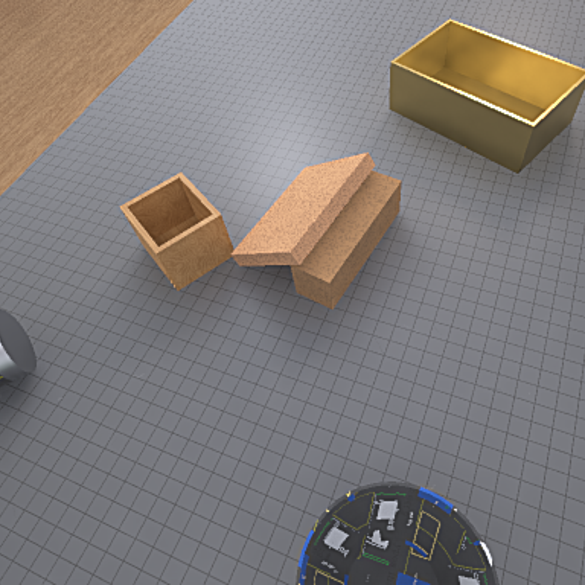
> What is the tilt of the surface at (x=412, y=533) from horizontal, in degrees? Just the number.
51
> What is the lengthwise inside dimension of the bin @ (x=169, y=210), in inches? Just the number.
3
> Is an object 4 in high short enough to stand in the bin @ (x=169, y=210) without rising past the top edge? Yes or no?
No.
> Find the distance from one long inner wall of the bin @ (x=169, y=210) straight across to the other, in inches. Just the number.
2
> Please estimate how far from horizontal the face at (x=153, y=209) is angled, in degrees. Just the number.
90
